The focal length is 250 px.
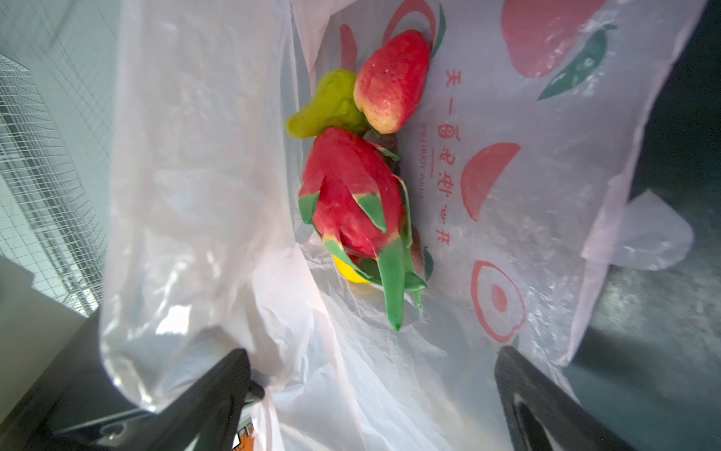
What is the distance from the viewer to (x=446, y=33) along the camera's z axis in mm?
188

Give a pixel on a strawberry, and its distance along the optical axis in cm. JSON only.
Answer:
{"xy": [393, 82], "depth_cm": 19.9}

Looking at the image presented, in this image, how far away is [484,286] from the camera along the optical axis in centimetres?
21.7

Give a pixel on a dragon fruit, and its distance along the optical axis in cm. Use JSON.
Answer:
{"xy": [351, 195], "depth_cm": 21.6}

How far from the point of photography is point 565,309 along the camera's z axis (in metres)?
0.170

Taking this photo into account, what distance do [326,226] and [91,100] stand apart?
57.2 centimetres

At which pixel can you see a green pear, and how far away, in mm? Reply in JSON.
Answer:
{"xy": [331, 105], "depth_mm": 246}

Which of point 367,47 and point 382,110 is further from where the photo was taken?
point 367,47

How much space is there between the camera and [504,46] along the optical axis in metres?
0.160

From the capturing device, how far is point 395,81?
198 millimetres

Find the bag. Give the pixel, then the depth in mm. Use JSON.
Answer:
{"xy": [527, 176], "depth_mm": 171}

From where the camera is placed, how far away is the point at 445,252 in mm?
244

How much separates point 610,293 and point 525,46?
0.149m

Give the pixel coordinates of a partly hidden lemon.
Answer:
(351, 273)

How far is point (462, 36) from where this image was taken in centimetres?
17.9

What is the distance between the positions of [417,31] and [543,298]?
0.213m

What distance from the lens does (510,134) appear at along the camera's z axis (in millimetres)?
172

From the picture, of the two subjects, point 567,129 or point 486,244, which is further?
point 486,244

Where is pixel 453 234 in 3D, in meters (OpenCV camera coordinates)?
(0.078, 0.013, 0.231)

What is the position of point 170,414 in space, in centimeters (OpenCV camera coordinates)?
(-5.2, 4.8, 6.6)

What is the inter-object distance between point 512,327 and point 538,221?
8.5cm

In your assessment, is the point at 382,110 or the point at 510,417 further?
the point at 382,110
